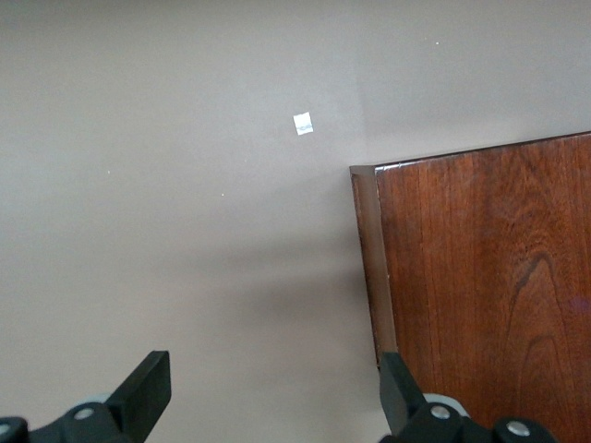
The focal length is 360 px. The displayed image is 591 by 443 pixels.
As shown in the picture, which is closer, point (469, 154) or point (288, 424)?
point (469, 154)

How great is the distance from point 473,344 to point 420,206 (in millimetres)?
157

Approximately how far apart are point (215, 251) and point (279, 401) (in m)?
0.278

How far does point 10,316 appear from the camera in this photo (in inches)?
22.95

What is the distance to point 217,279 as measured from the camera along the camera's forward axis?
1.869ft

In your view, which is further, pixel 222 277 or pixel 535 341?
pixel 222 277

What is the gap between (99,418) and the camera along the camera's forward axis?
10.8 centimetres

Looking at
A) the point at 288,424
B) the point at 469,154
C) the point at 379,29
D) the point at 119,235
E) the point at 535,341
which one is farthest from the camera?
the point at 288,424

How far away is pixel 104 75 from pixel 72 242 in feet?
0.858

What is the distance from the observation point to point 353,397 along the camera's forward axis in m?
0.599

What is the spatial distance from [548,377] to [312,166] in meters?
0.385

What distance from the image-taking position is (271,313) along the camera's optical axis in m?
0.578

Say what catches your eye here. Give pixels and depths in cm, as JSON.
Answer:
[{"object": "box", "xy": [489, 276], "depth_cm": 35.6}, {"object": "small white scrap", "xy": [303, 124], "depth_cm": 53.1}]

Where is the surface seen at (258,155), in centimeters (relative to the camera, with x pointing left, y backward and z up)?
(6.1, -53.9, 10.5)

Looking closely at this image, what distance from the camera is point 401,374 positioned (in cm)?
12.6

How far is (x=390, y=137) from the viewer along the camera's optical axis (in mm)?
533

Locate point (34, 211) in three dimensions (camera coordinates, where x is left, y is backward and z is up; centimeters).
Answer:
(41.3, -55.6, 2.2)

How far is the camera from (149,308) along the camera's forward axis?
57.8 centimetres
